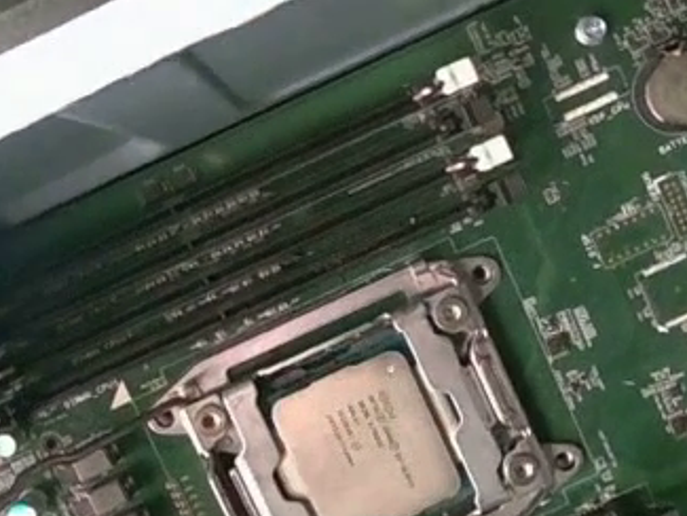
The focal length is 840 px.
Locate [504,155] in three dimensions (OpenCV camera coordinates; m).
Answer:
(0.040, -0.025, 0.208)

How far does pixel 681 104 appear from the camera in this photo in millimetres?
219

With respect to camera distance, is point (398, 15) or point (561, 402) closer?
point (398, 15)

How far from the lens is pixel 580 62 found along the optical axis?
224 millimetres

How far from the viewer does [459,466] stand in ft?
0.743

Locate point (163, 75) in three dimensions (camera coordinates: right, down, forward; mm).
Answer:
(-29, -29, 133)

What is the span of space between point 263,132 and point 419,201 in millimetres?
46

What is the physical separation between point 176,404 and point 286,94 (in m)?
0.088

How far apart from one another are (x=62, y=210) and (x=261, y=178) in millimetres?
55

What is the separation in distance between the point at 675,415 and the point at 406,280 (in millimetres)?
83

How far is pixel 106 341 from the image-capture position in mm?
228

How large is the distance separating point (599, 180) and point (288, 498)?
119 millimetres

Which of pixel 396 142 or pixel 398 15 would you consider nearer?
pixel 398 15

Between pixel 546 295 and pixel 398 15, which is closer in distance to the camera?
pixel 398 15

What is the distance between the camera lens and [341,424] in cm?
22.3

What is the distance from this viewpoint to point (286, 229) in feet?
0.735

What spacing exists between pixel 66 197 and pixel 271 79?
0.239 ft

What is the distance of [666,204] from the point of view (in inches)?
8.96

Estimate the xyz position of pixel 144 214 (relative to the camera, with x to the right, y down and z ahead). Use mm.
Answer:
(-54, -12, 225)

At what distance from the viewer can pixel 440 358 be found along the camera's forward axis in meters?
0.222

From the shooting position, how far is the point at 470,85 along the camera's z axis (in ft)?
0.690
